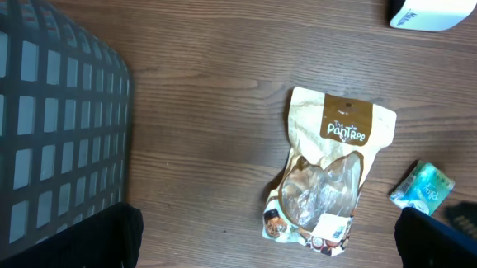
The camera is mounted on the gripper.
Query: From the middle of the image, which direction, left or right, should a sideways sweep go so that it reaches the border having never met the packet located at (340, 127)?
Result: left
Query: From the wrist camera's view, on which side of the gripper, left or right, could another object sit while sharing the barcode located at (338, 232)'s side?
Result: right
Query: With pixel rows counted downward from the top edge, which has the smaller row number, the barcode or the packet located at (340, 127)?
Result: the packet
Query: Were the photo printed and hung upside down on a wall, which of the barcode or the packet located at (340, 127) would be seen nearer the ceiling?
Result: the barcode
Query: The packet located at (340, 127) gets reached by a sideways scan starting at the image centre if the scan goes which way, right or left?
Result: right
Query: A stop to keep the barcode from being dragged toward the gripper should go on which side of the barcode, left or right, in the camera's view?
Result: left
